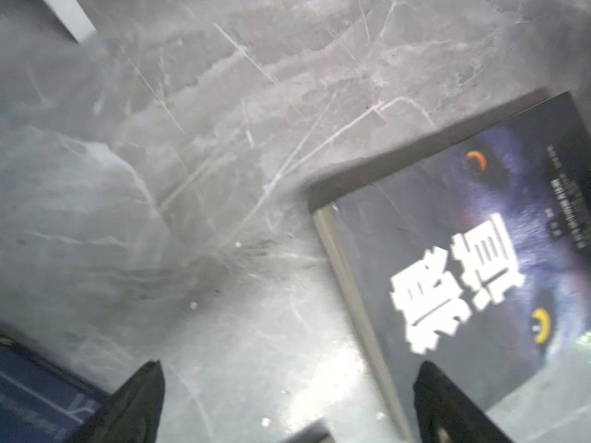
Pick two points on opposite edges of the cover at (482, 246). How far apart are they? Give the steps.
Real span ≈ 14.2 cm
Edge pixels: (438, 153), (540, 369)
Span in pixels = √((540 − 438)² + (369 − 153)²) = 239 px
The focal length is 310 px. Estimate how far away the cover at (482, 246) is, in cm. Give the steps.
Distance = focal length × real span ÷ span in pixels = 310 × 14.2 ÷ 239 = 18.4 cm
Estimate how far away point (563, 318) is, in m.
0.200
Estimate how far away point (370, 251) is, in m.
0.175
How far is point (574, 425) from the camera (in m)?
0.210
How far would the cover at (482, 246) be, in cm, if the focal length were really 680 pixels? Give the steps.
Distance = focal length × real span ÷ span in pixels = 680 × 14.2 ÷ 239 = 40.4 cm
